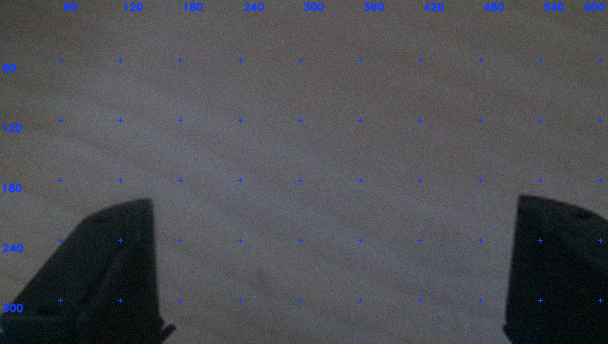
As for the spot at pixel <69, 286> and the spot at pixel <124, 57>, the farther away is the spot at pixel <124, 57>.
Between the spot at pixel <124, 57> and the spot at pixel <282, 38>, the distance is 48 millimeters.
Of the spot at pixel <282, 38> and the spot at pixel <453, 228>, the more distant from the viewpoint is the spot at pixel <282, 38>.
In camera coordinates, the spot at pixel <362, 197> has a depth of 157 millimeters.
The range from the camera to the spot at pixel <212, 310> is 142 millimeters.
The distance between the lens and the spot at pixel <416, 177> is 160 millimeters.
